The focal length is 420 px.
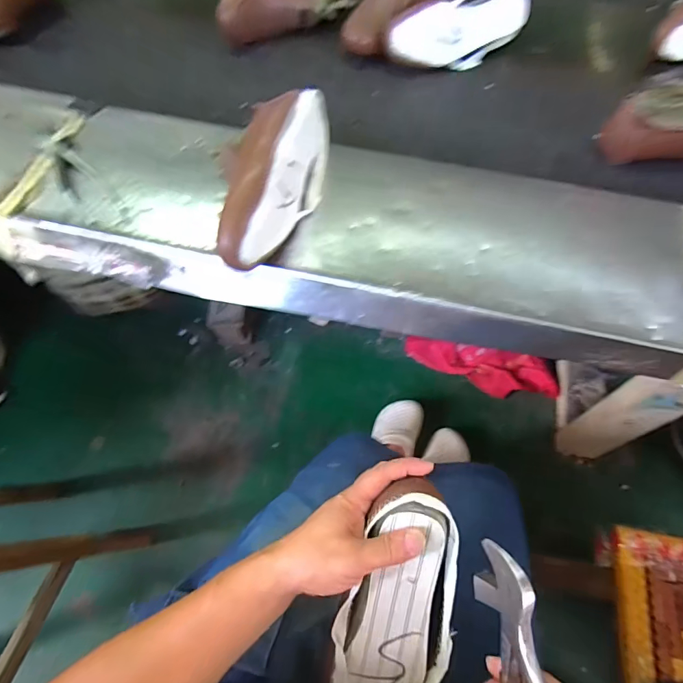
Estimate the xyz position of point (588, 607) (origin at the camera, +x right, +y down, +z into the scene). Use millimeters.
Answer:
(548, 592, 871)

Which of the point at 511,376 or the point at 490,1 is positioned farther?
the point at 511,376

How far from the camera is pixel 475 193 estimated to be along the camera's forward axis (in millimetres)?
531

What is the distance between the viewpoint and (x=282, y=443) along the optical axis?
1.092 metres

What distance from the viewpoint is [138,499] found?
1016 mm

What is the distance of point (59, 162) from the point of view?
1.885 ft

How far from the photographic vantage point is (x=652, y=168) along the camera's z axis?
23.64 inches

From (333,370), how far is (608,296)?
2.643 feet

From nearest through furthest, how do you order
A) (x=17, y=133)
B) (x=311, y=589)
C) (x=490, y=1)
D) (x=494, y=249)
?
(x=311, y=589)
(x=494, y=249)
(x=17, y=133)
(x=490, y=1)

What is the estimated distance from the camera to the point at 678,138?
22.21 inches

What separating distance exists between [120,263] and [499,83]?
2.136 ft

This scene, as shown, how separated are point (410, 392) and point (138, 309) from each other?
32.55 inches

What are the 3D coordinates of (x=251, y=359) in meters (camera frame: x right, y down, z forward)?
(-0.256, 0.055, 1.216)

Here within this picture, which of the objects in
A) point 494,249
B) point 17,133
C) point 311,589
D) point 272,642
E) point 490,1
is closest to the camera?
point 311,589

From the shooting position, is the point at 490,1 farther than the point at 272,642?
Yes

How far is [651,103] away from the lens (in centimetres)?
54.2

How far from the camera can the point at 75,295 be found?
1211 mm

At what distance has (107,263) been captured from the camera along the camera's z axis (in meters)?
0.532

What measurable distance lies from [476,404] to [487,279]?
2.702 ft

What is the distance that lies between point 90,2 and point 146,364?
0.805 meters

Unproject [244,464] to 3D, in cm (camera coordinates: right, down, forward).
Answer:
(-24.5, 31.7, 106.5)

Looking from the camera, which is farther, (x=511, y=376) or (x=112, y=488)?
(x=511, y=376)

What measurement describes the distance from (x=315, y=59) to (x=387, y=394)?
73.8 centimetres
